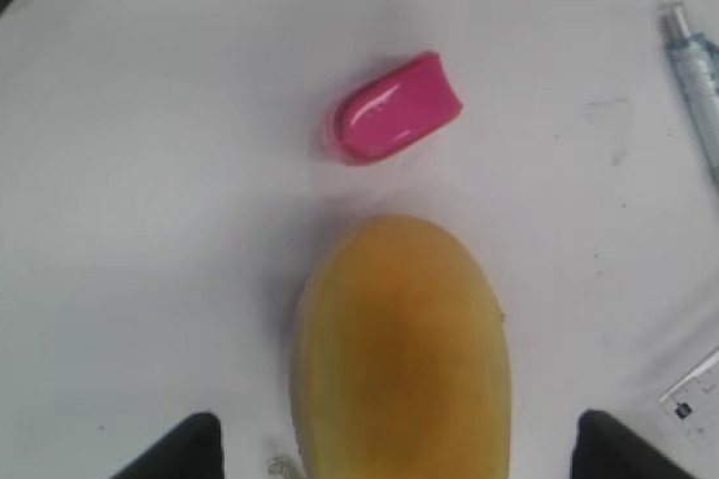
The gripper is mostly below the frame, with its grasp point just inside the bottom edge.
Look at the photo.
**How much approach distance remains between the fingertips and the bread located at <406, 416>? Answer in mm.**
31 millimetres

**how far sideways is the bread located at <406, 416> from the tool tip
Answer in mm.**
2 millimetres to the right

